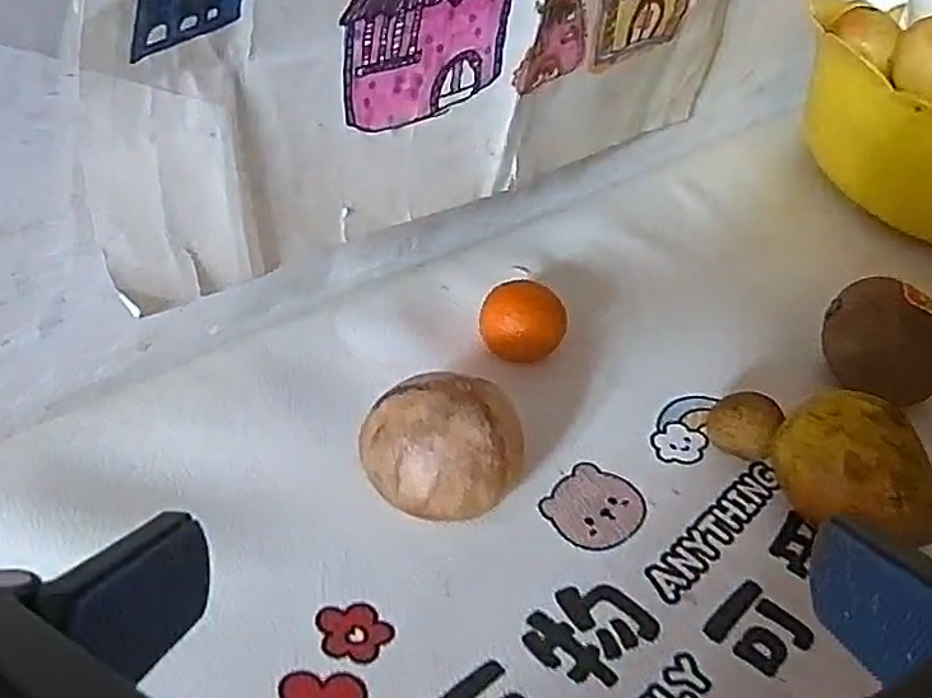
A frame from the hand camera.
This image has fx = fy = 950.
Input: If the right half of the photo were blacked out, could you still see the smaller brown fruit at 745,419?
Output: no
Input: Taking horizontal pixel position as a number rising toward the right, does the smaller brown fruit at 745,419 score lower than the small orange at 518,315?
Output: no
